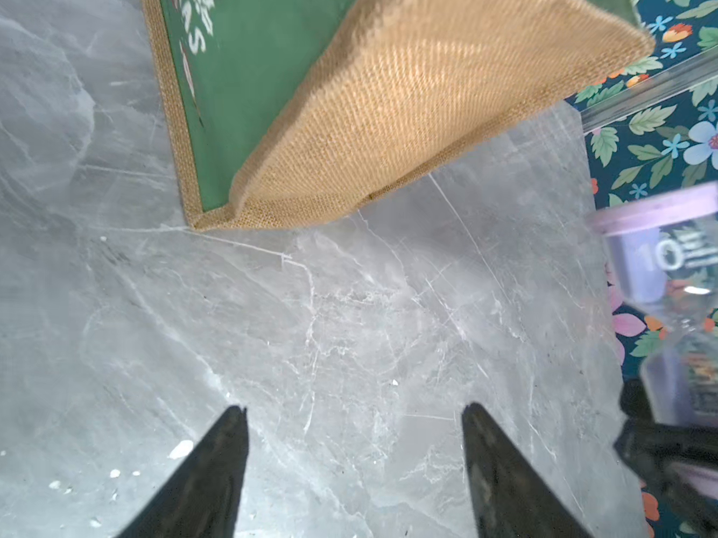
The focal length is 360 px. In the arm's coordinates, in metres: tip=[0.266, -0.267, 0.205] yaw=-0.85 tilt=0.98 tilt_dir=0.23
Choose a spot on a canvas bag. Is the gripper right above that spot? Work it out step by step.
Canvas bag: pixel (366, 28)
Going straight down, the gripper lands at: (199, 382)
Error right in the image ≈ -0.015 m (measured parallel to the ground, though from here the point appears right of the landing spot)
Error up in the image ≈ 0.095 m
Image right, in the arm's axes = (cos(yaw), sin(yaw)) = (cos(-0.85), sin(-0.85)) = (0.660, -0.751)
Image up, in the arm's axes = (-sin(yaw), cos(yaw)) = (0.751, 0.660)
Move = error right × image right + error up × image up = -0.015 × (0.660, -0.751) + 0.095 × (0.751, 0.660) = (0.061, 0.074) m
New position = tip + move = (0.266, -0.267) + (0.061, 0.074) = (0.327, -0.193) m
Length of the move = √(0.061² + 0.074²) = 0.096 m
Lined up (within 0.02 m)? 0.096 ≥ 0.02, so no
